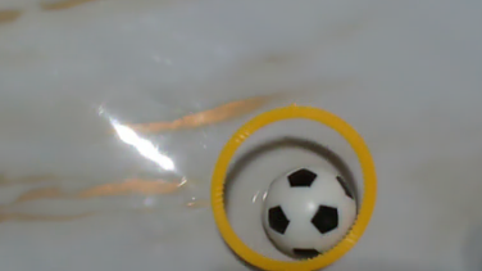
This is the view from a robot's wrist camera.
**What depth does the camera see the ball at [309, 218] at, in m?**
0.208 m

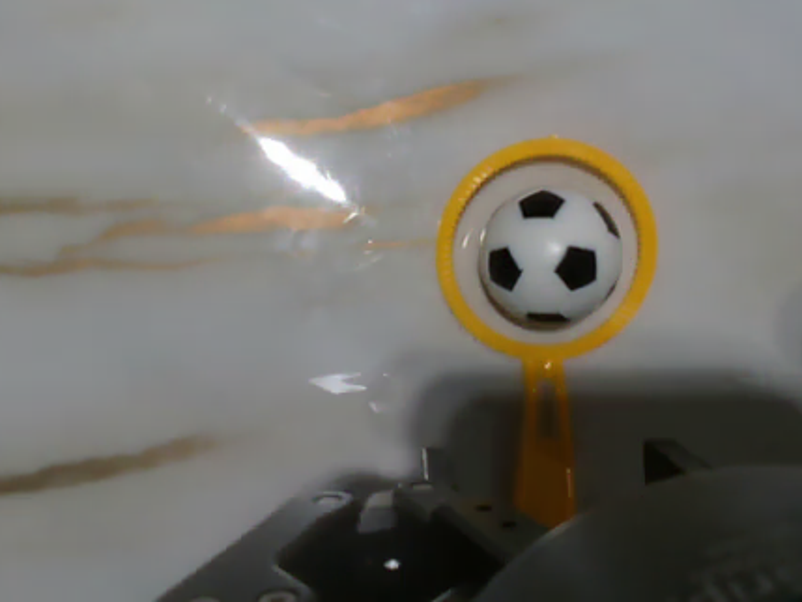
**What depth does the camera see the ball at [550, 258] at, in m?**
0.196 m

